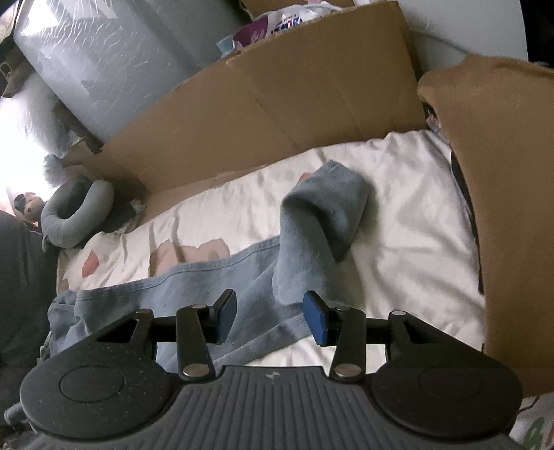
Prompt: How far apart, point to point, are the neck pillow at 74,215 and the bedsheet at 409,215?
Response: 76.6 centimeters

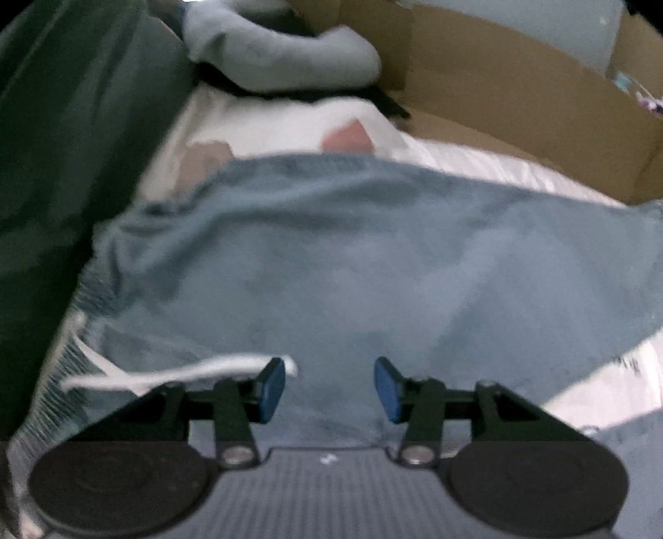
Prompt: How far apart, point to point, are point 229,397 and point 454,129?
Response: 51.4 centimeters

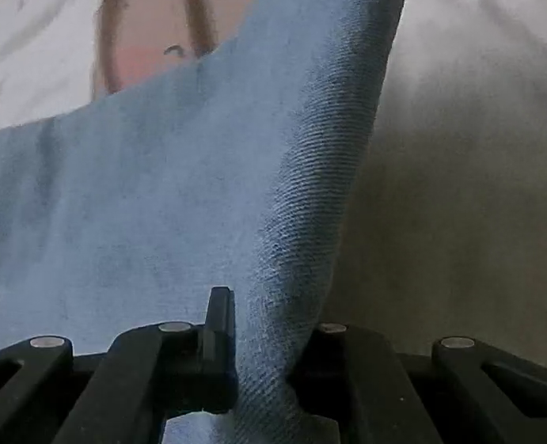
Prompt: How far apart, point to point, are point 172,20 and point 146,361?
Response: 28.7 centimeters

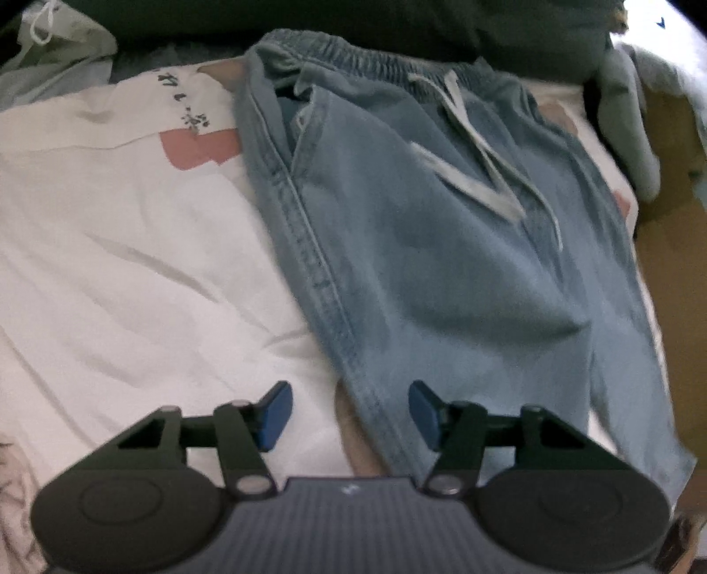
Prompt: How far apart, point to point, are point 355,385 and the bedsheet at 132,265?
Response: 13.7 centimeters

